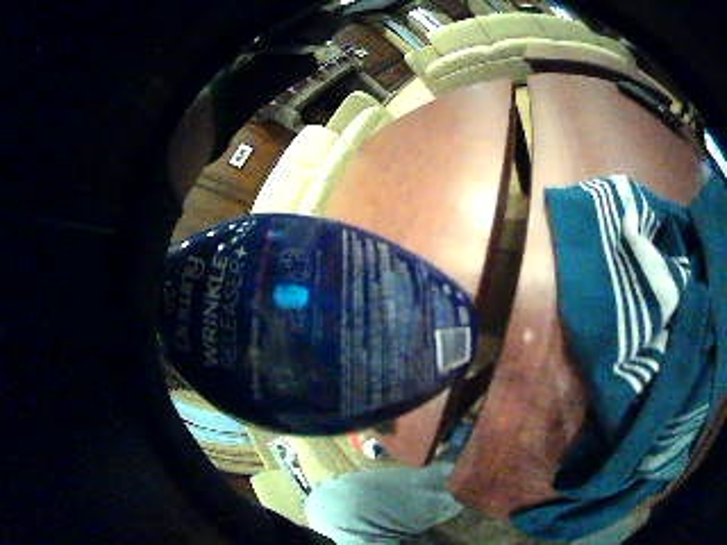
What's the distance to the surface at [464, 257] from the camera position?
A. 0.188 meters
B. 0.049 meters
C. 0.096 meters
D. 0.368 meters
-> A.
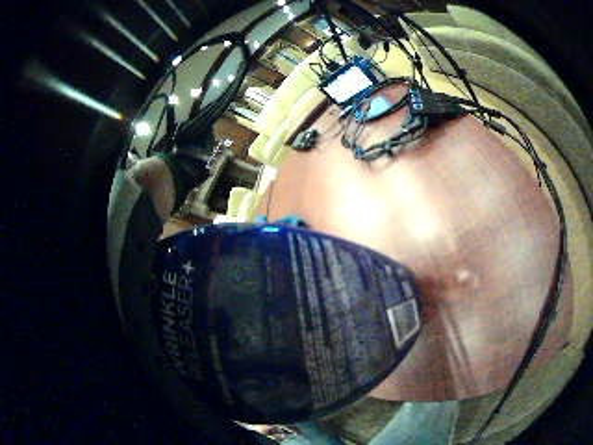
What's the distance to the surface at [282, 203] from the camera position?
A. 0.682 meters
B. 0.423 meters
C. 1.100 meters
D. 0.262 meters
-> B.
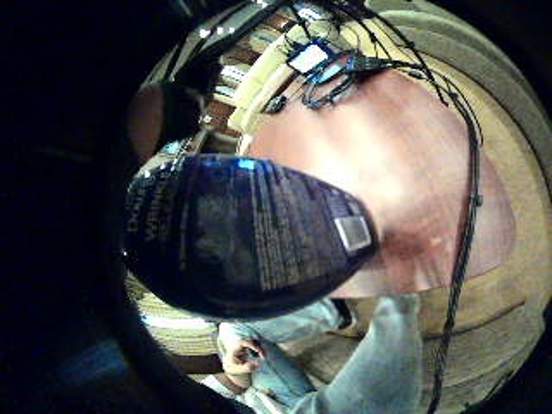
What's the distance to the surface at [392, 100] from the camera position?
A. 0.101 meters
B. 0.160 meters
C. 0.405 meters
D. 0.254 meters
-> B.
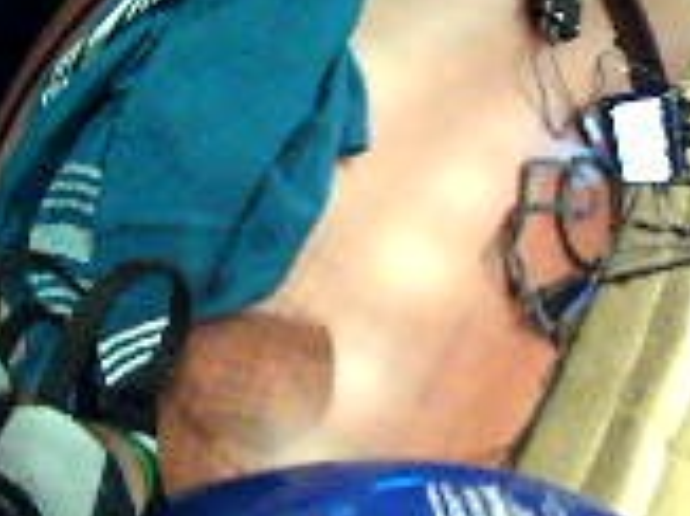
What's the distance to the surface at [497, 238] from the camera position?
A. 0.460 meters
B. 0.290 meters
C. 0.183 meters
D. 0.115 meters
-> B.
